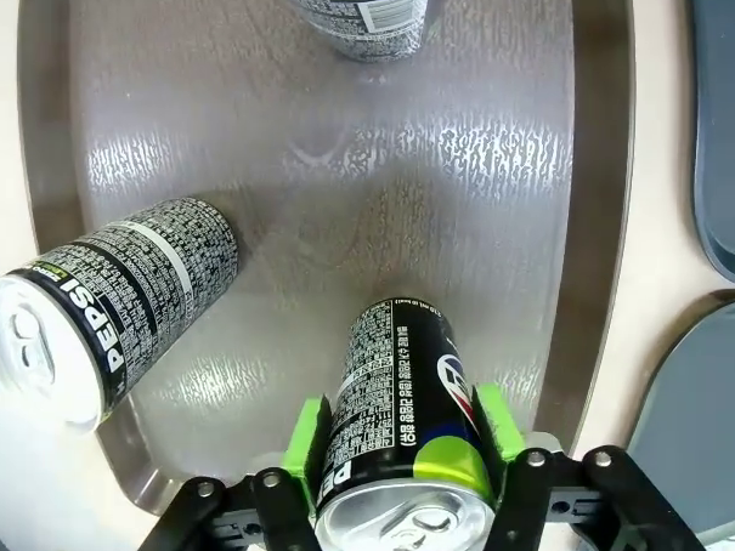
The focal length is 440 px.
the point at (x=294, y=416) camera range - 24.1cm
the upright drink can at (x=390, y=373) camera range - 13.7cm
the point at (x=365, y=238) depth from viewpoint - 20.0cm
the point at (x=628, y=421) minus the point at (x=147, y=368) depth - 10.9cm
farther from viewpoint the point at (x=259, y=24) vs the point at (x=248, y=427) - the point at (x=248, y=427)
